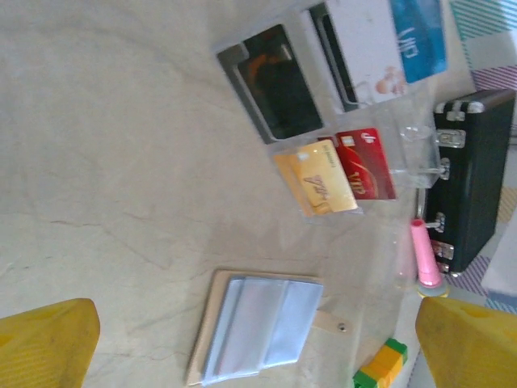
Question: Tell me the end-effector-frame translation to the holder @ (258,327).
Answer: right 0.4 cm, then down 17.9 cm, then forward 15.2 cm

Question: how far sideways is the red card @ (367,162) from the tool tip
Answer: right 10.2 cm

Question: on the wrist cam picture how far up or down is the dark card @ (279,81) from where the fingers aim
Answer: up 4.5 cm

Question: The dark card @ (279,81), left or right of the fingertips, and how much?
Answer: right 1.8 cm

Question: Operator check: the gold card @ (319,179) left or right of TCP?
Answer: right

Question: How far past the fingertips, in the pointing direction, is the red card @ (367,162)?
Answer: 20.0 cm

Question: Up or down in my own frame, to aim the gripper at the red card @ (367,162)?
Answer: down

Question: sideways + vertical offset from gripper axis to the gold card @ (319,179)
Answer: right 6.0 cm, then down 4.4 cm

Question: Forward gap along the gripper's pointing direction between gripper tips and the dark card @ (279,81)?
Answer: 17.8 cm

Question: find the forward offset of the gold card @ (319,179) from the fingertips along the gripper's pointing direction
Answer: 20.3 cm

